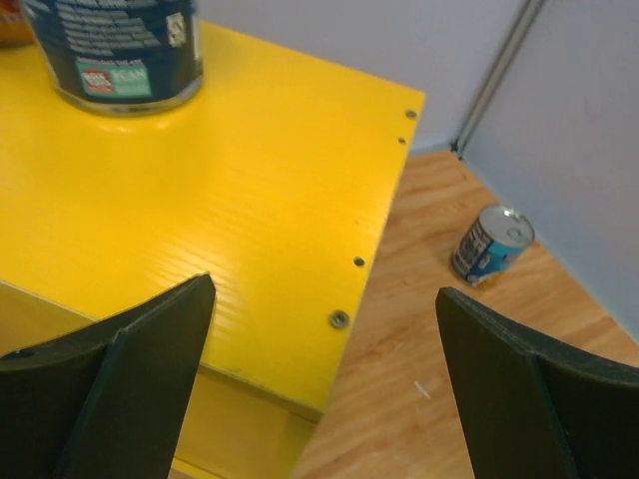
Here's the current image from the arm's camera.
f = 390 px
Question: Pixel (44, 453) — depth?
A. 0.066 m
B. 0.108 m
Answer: A.

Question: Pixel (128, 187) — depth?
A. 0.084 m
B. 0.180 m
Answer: B.

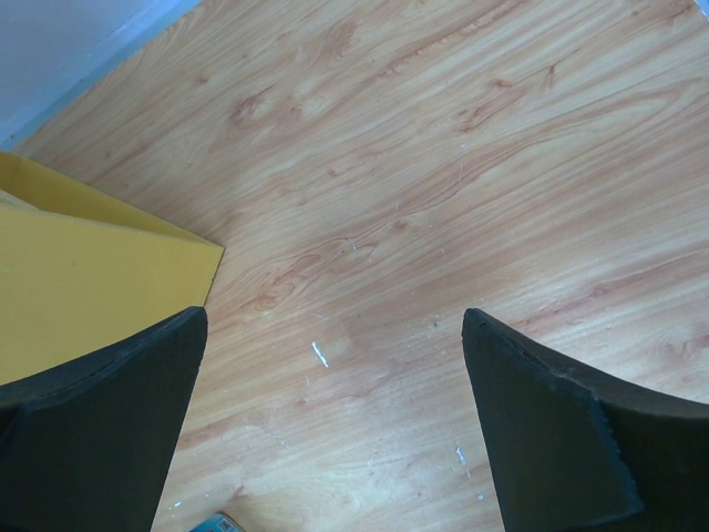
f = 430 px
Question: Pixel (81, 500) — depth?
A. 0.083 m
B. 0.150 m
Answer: A.

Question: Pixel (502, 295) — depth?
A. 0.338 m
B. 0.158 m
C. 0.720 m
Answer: A.

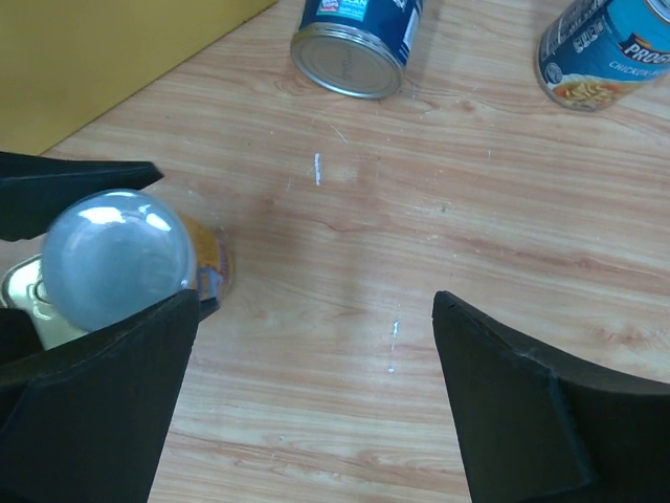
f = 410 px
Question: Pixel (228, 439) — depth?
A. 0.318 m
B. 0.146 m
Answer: A.

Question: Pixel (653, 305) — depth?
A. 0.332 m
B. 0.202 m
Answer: A.

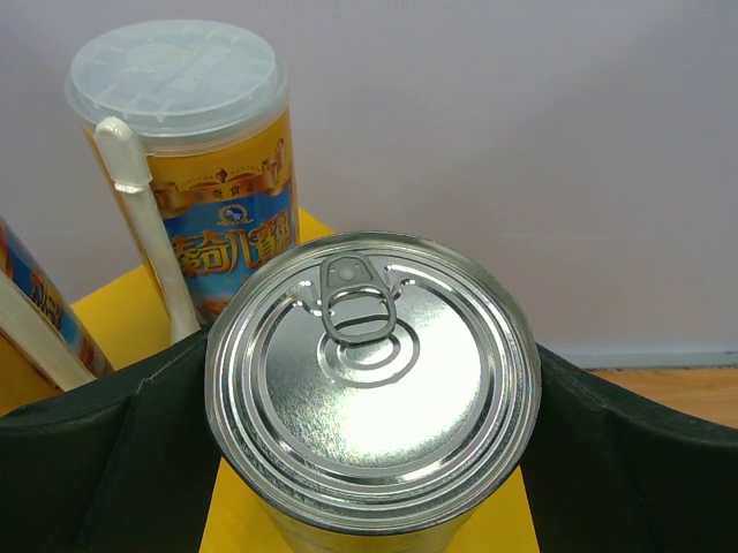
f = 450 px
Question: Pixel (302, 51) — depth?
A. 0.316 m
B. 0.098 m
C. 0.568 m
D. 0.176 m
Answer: A.

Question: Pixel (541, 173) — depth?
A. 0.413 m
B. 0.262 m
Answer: A.

